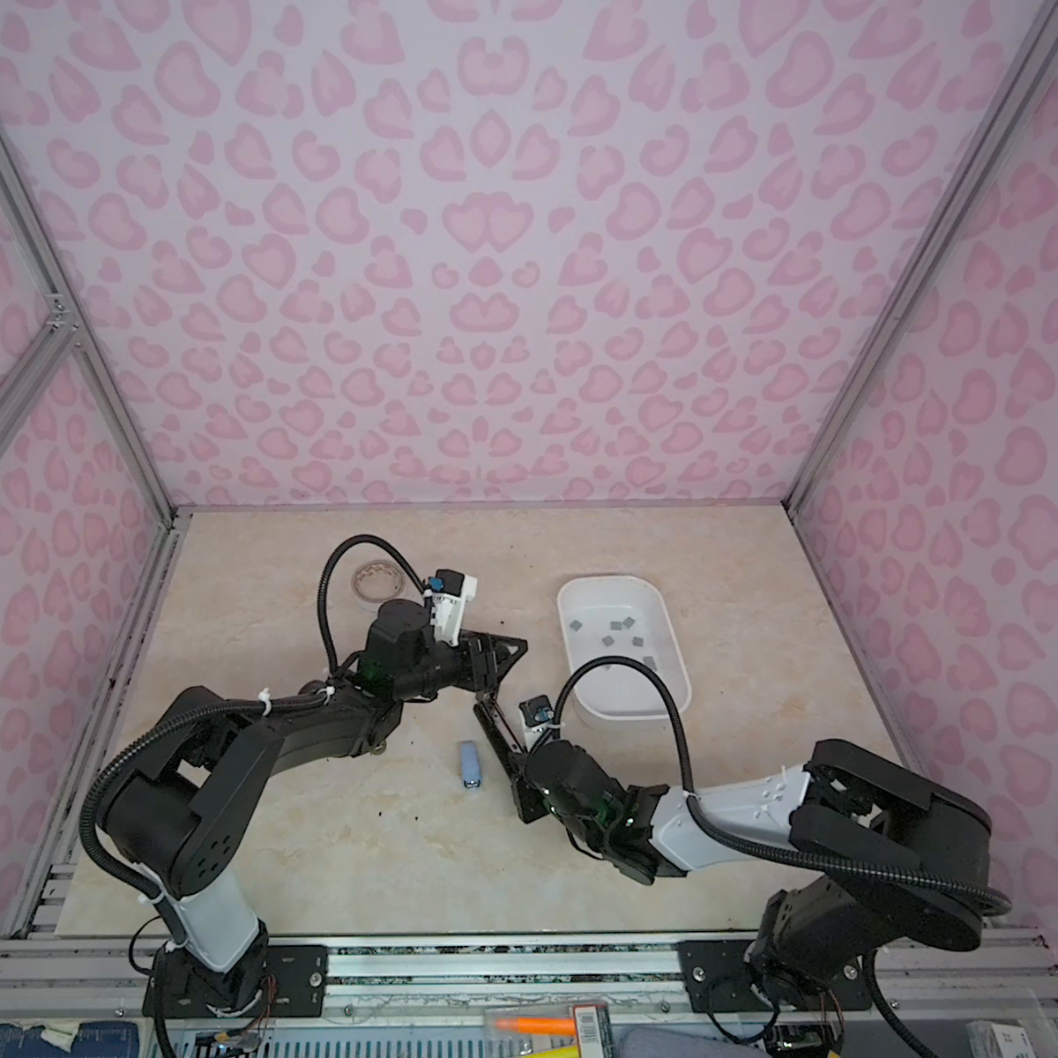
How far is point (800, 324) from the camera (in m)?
0.988
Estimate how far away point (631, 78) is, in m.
0.774
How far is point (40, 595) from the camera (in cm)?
91.9
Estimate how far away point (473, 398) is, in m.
1.096
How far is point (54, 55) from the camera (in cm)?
74.4
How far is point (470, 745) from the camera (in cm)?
93.6
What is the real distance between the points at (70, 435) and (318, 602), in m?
0.558
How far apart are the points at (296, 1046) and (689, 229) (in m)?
1.105
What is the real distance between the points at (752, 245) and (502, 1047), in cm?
104.3
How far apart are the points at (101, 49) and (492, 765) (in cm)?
98.0
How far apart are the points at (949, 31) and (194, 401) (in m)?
1.086
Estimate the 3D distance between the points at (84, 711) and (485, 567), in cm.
67.8
